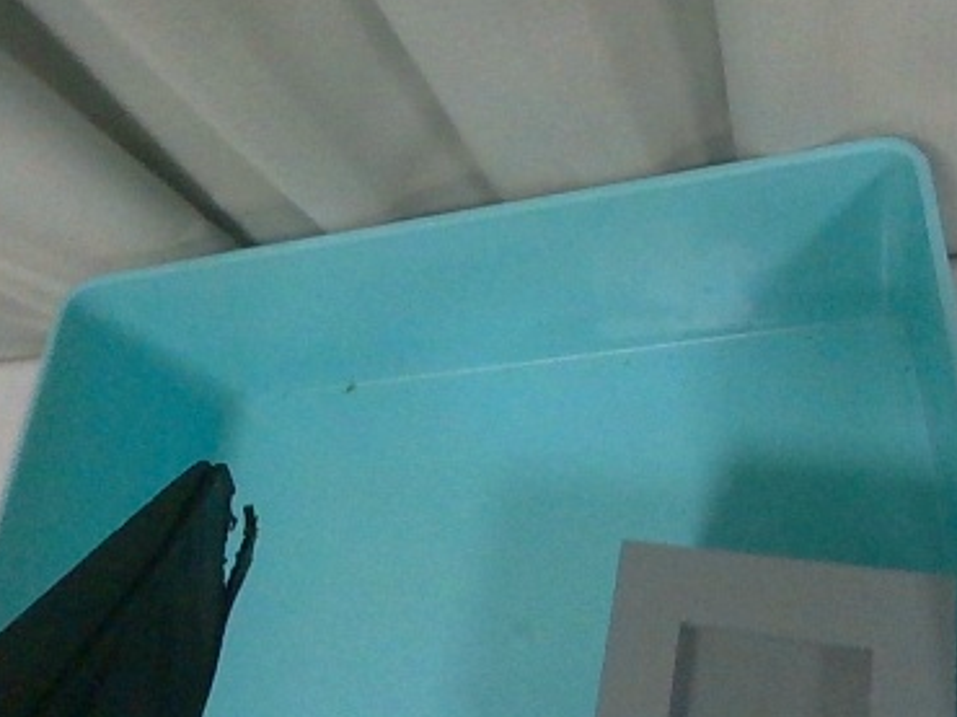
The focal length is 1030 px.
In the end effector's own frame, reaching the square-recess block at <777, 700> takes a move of 5.8 centimeters right, 17.1 centimeters down and 9.8 centimeters forward.
